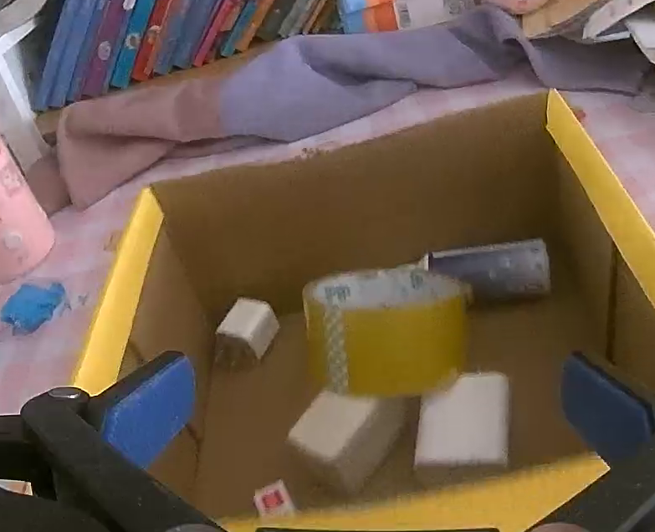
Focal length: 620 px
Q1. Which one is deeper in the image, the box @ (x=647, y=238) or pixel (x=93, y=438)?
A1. The box @ (x=647, y=238).

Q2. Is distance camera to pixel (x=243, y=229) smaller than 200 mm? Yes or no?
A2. No.

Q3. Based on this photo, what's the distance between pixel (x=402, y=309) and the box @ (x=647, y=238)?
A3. Approx. 114 mm.

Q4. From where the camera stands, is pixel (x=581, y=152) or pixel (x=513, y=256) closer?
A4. Pixel (x=581, y=152).

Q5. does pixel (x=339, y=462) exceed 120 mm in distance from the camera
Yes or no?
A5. Yes.

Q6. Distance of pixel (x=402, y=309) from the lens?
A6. Approx. 284 mm.

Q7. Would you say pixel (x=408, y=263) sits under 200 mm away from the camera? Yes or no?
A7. No.

